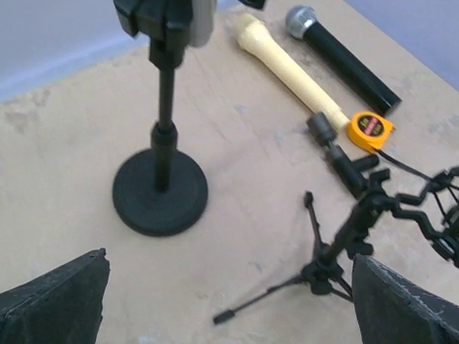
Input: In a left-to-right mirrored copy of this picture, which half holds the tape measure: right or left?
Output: left
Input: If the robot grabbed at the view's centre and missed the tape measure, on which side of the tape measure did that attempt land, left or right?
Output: left
